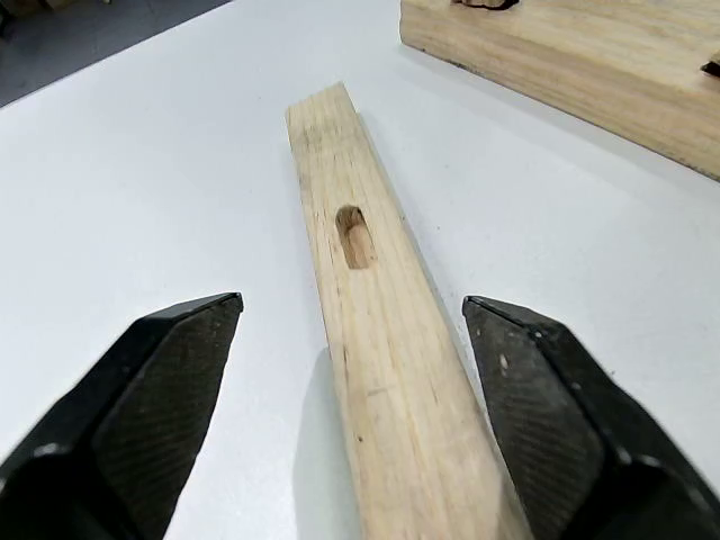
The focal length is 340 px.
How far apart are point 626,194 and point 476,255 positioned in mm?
68

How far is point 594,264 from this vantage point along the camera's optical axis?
124mm

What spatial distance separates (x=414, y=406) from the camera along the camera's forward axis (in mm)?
91

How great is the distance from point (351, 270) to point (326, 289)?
0.43 inches

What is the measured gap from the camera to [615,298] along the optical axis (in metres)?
0.117

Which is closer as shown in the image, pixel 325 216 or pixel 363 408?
pixel 363 408

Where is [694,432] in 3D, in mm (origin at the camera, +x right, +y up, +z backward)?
(94, -41, -94)

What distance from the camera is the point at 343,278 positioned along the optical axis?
0.384 feet

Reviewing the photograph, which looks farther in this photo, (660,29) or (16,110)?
(16,110)

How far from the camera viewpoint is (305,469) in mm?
109

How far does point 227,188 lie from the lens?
0.188m

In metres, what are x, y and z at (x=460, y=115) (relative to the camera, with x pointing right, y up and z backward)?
(0.054, 0.093, -0.184)

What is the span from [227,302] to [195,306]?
12 mm

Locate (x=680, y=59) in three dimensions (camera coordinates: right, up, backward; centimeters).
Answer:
(13.7, 9.8, -14.2)

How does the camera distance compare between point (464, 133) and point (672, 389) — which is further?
point (464, 133)

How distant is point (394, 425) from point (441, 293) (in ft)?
0.190

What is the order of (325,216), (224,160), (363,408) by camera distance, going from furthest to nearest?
1. (224,160)
2. (325,216)
3. (363,408)

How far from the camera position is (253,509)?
0.347ft

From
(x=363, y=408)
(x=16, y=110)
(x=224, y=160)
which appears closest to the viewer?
(x=363, y=408)

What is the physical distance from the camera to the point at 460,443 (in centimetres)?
8.5

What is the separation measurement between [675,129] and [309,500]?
0.654 feet

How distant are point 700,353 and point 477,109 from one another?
0.148 m

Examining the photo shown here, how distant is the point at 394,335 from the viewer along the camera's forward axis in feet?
0.339
